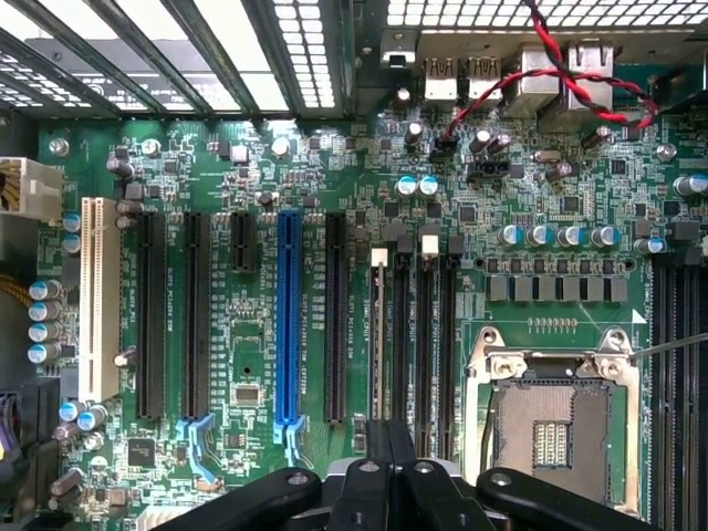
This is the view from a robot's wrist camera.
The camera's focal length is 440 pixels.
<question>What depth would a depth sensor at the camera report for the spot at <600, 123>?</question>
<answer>7.1 inches.</answer>
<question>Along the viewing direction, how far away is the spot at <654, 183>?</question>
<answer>7.5 inches.</answer>
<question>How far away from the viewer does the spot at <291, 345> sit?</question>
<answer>7.2 inches.</answer>
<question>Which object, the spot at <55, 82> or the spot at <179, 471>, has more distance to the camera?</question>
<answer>The spot at <179, 471>.</answer>
